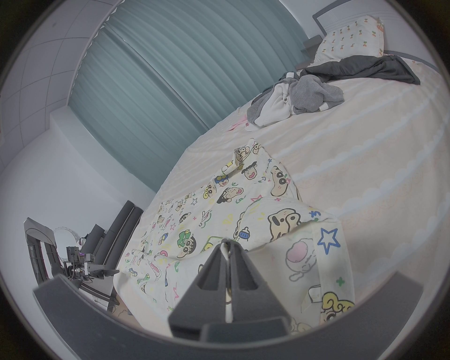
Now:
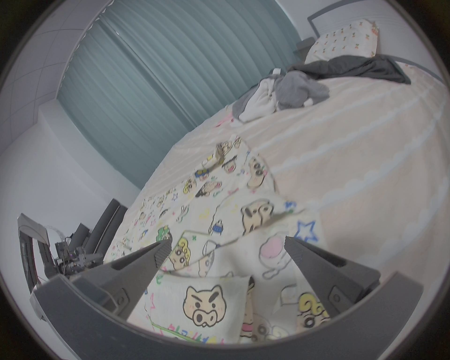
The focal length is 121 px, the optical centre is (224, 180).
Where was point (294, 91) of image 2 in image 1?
[310, 95]
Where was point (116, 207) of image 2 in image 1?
[130, 209]
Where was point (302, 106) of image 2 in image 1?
[318, 110]
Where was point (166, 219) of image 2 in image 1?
[188, 224]
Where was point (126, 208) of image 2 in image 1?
[141, 210]
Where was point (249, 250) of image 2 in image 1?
[276, 255]
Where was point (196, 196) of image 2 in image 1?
[218, 202]
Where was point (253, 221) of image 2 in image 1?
[280, 229]
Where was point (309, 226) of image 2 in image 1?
[332, 233]
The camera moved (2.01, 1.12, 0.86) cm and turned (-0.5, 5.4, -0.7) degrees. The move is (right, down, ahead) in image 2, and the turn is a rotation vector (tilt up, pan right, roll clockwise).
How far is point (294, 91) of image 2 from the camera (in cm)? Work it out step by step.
Match in image 1: (310, 95)
Lens distortion: too large to triangulate
Depth by eye ~ 24.1 cm
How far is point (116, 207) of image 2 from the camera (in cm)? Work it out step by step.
Match in image 1: (130, 209)
Lens distortion: too large to triangulate
Depth by eye ~ 152.8 cm
